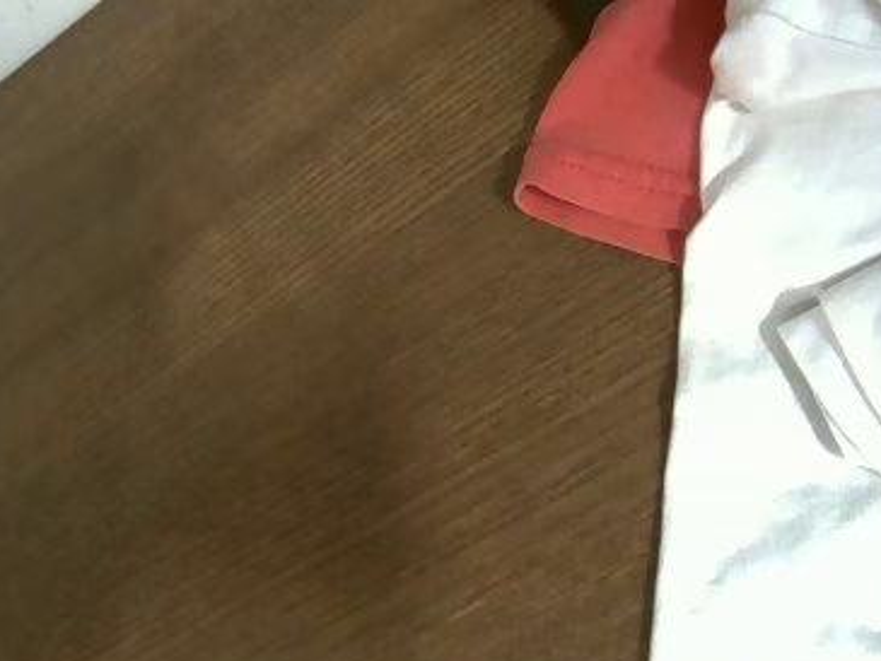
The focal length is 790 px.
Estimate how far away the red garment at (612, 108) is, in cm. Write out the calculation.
Real span ≈ 3.8 cm
Edge pixels: (553, 92), (698, 131)
Span in the image = √((698 − 553)² + (131 − 92)²) = 150 px
Depth = focal length × real span / span in the image = 790 × 3.8 / 150 = 20.0 cm
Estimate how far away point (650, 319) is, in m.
0.202
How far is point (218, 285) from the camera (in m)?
0.249
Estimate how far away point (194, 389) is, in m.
0.245
